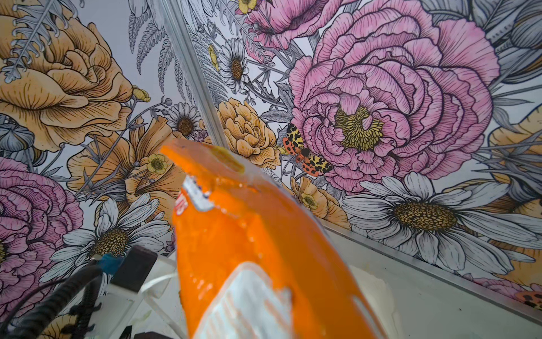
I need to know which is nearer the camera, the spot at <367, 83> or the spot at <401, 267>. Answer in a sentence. Comparing how far the spot at <367, 83> and the spot at <401, 267> are from the camera, the nearer is the spot at <367, 83>.
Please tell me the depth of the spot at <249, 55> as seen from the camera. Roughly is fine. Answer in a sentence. The spot at <249, 55> sits 46 cm from the camera.
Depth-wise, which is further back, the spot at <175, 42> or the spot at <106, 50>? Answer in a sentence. Comparing the spot at <106, 50> and the spot at <175, 42>, the more distant object is the spot at <175, 42>.
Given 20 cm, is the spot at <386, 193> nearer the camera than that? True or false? false
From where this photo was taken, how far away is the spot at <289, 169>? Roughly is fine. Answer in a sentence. In camera coordinates, the spot at <289, 169> has a depth of 60 cm.
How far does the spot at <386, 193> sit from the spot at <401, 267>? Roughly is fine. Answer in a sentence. Measured in 3D, the distance from the spot at <401, 267> to the spot at <386, 193> is 18 cm.
